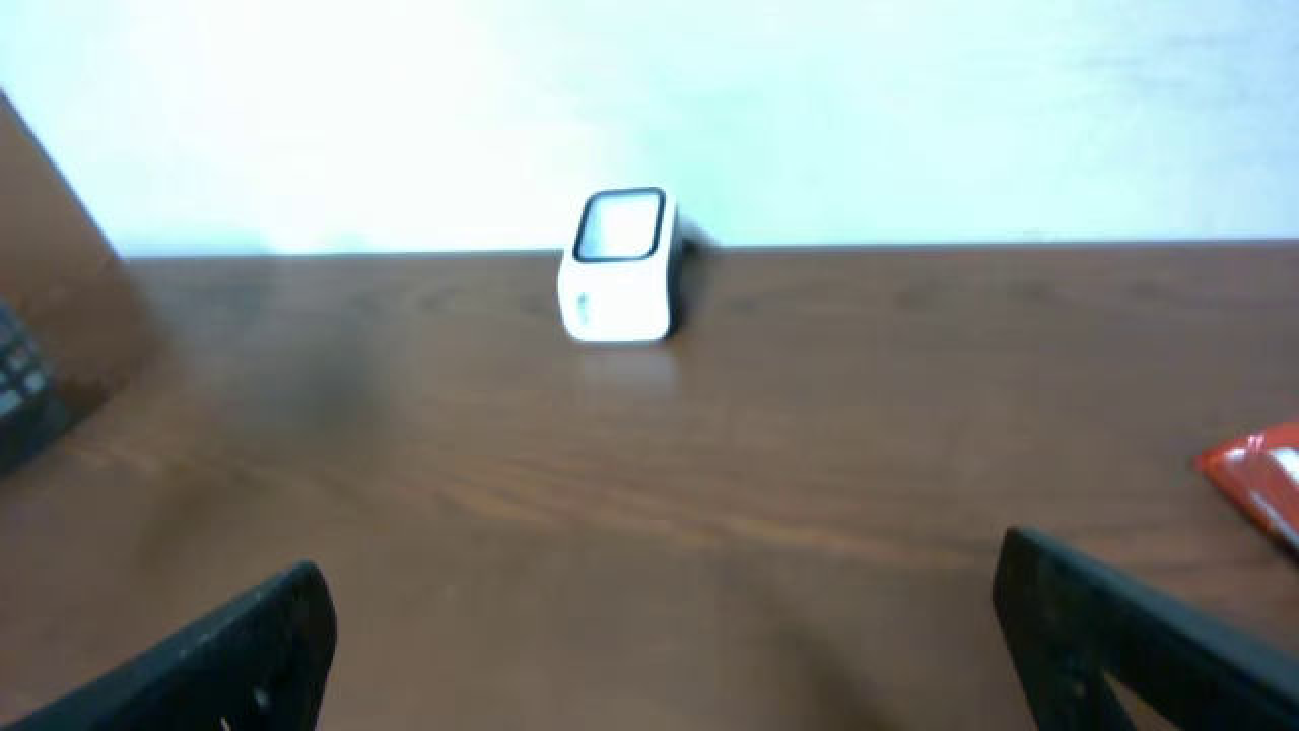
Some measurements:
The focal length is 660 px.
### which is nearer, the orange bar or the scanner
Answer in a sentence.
The orange bar and the scanner differ in depth, and the closer of them is the orange bar.

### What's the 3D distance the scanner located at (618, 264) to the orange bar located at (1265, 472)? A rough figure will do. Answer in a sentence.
The segment joining the scanner and the orange bar has a length of 0.39 meters.

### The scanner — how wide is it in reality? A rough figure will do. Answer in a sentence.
The real-world width of the scanner is close to 0.09 meters.

